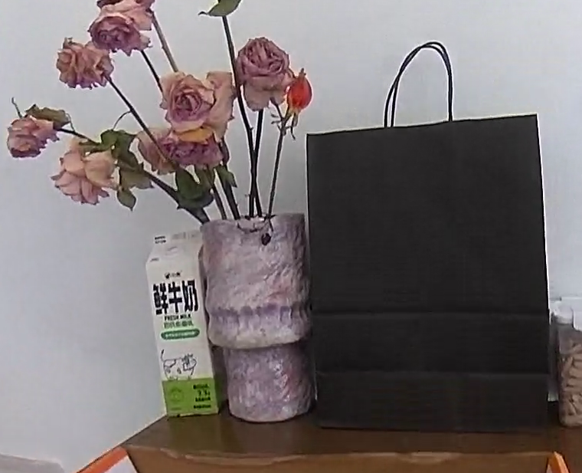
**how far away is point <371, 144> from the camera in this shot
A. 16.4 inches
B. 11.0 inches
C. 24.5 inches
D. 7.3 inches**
C

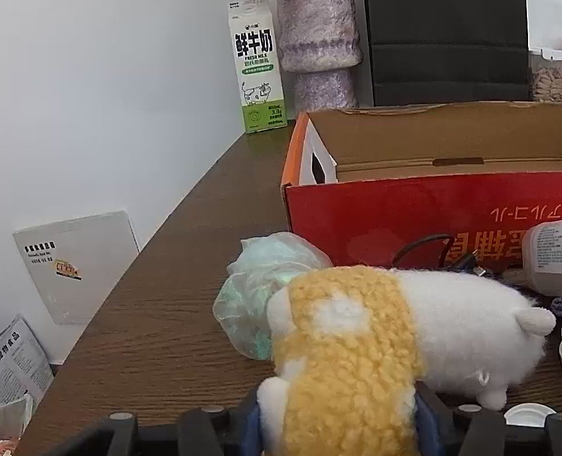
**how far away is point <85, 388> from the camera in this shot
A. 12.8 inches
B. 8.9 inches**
B

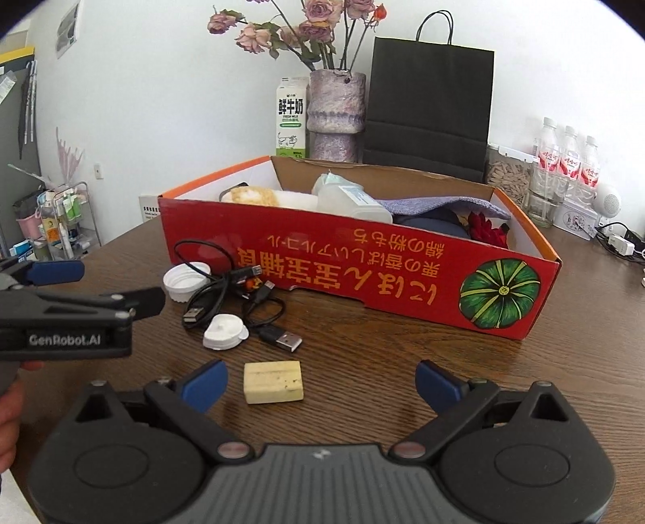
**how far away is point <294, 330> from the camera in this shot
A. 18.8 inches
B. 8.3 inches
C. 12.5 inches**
B

